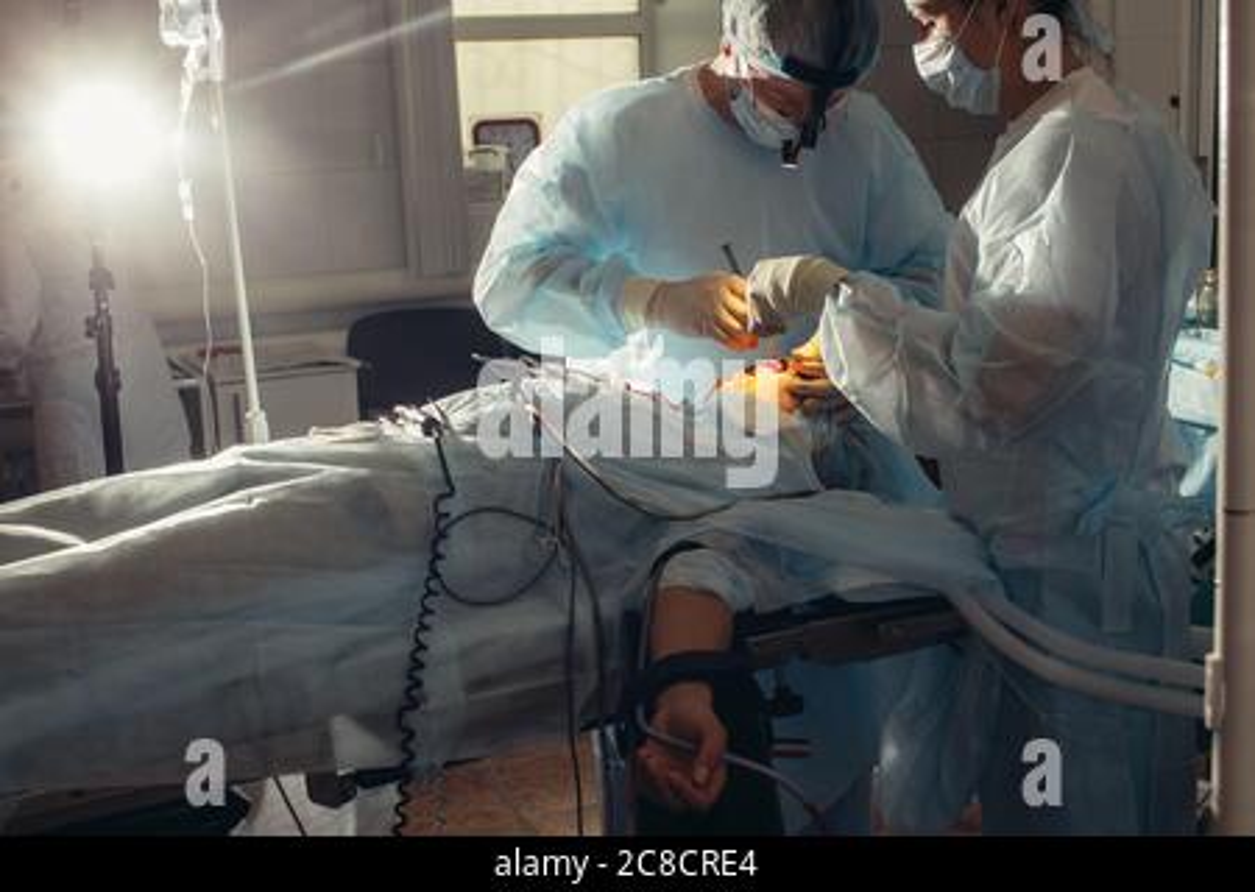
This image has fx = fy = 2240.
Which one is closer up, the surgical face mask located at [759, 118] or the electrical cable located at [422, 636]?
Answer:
The electrical cable.
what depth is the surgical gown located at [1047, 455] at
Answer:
3.40 m.
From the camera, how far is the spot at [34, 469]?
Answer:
6.08 m.
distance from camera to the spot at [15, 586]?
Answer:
3.16 m.
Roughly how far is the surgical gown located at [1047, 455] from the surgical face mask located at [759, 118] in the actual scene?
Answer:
1.10 m.
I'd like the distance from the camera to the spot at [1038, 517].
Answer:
3.42 m.
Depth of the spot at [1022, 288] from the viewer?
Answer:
3.30 m.
